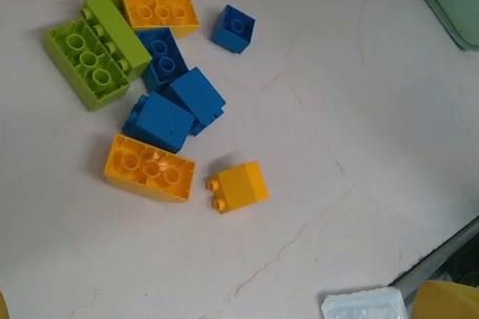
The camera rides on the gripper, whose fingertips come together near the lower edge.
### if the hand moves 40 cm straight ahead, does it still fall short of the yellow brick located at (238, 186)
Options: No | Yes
No

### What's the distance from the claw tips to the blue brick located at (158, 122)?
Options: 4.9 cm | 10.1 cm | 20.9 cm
20.9 cm

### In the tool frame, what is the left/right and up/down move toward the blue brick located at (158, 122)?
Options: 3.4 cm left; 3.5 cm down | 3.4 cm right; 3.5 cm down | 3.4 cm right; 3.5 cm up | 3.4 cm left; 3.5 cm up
3.4 cm left; 3.5 cm down

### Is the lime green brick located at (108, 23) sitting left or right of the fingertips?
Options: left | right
left

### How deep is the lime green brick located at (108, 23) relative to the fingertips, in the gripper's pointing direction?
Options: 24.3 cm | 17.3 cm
24.3 cm

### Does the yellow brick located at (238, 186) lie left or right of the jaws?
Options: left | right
right

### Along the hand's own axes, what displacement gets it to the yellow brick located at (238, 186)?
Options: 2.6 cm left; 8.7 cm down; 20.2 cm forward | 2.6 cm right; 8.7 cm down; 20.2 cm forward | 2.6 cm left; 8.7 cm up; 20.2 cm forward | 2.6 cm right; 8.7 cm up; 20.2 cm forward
2.6 cm right; 8.7 cm down; 20.2 cm forward

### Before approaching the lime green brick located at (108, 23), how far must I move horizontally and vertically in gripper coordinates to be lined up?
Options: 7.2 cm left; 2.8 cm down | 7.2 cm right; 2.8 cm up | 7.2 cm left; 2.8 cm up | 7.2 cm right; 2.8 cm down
7.2 cm left; 2.8 cm up

